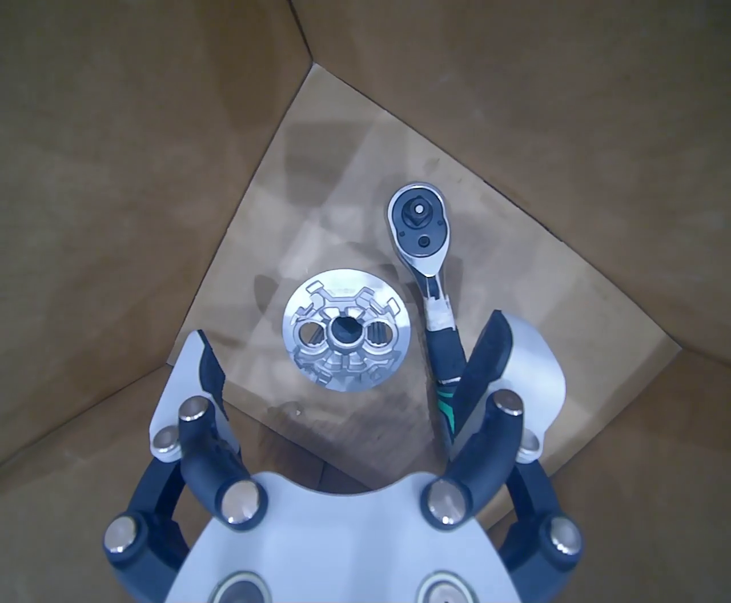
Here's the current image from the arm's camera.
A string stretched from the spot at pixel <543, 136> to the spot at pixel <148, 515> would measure 15.9 cm.
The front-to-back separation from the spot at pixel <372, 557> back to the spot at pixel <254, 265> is 13.0 cm.
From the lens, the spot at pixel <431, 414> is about 19.4 cm away.
